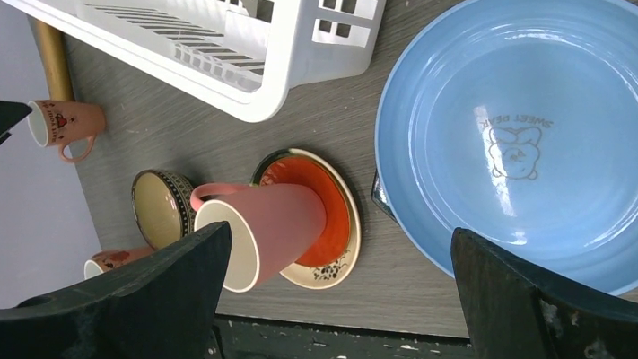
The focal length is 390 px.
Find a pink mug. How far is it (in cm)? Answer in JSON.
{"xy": [273, 213], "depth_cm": 32.7}
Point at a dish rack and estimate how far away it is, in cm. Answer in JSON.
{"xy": [236, 33], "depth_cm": 33.7}
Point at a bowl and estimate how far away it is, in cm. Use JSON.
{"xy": [165, 214], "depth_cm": 47.7}
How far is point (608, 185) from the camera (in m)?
0.228
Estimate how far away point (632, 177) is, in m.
0.218
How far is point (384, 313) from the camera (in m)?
0.392
